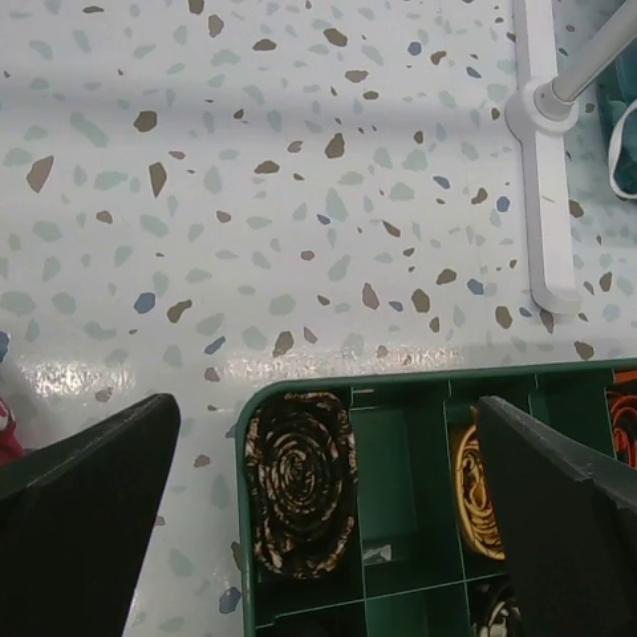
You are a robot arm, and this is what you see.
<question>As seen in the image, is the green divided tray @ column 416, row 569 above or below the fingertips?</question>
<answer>below</answer>
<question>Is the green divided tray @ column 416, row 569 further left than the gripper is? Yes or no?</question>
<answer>no</answer>
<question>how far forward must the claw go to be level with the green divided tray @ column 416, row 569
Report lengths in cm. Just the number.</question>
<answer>1.7</answer>
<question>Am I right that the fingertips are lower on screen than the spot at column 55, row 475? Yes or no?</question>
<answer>no</answer>
